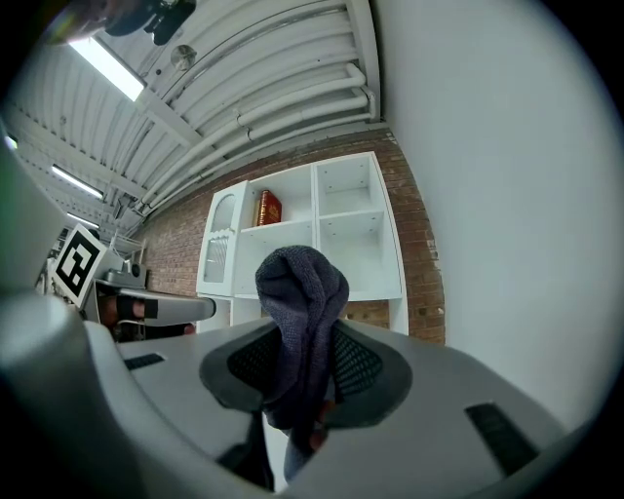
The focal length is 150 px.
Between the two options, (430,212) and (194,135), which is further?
(194,135)

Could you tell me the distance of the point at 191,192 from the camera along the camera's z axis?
165.2cm

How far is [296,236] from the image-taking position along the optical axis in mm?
774

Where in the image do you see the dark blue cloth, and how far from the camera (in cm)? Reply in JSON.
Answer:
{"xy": [302, 292], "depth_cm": 9.4}

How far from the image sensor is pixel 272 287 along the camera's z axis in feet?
0.300

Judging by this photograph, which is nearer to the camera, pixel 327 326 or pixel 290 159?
pixel 327 326

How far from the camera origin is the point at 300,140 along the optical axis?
1.206 m

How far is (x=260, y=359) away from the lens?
0.075m

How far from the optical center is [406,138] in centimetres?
77.7

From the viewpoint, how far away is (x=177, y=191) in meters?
1.535

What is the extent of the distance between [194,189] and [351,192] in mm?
2067

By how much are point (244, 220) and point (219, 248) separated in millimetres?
196

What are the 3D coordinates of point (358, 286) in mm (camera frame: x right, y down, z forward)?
(234, 195, 706)

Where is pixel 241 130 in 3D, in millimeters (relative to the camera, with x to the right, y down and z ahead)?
(-640, -1071, 1061)

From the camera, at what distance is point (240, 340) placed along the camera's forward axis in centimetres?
6.7

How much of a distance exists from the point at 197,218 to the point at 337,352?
74.01 inches

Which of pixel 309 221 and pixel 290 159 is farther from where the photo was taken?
pixel 290 159

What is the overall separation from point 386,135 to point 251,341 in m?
1.487
